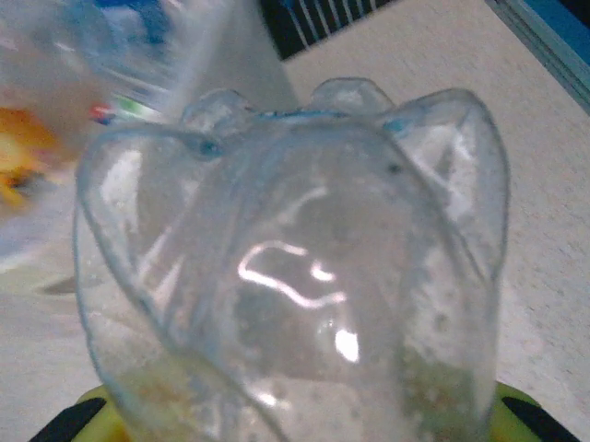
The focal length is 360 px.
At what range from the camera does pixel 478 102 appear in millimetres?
413

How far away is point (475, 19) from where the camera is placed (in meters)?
0.461

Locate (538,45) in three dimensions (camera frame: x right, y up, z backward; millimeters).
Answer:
(289, 214, -426)

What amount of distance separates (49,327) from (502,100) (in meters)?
0.695

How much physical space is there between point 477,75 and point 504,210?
0.177 metres

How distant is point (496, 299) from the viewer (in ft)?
1.108

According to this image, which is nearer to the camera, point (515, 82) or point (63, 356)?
point (515, 82)

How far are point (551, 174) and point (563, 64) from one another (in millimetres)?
144

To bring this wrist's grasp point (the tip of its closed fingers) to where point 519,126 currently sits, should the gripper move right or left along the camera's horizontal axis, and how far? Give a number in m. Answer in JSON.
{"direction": "right", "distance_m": 0.242}

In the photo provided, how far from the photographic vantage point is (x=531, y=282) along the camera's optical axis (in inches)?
13.12

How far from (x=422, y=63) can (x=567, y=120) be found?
0.181 metres

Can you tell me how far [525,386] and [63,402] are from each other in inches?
21.77

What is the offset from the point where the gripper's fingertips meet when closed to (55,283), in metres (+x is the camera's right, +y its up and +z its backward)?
(-0.115, 0.007, -0.076)

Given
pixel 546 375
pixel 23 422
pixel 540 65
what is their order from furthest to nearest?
pixel 23 422, pixel 540 65, pixel 546 375

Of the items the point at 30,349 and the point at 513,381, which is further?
the point at 30,349

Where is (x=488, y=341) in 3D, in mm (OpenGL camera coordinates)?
(172, -105, -321)

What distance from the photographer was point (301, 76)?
1.757 ft

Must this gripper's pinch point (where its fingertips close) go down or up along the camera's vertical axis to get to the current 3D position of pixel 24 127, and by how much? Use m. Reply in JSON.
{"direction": "up", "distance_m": 0.106}

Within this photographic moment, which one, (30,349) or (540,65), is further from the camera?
(30,349)

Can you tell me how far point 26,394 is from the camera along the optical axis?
1.686ft

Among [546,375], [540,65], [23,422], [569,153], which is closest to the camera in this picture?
[546,375]

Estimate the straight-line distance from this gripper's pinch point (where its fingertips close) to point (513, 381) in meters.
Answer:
0.306

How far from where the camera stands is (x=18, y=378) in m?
0.530

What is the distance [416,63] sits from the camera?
47.0 centimetres

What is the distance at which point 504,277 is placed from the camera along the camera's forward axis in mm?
343

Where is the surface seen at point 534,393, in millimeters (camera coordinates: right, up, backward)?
(202, -144, -303)
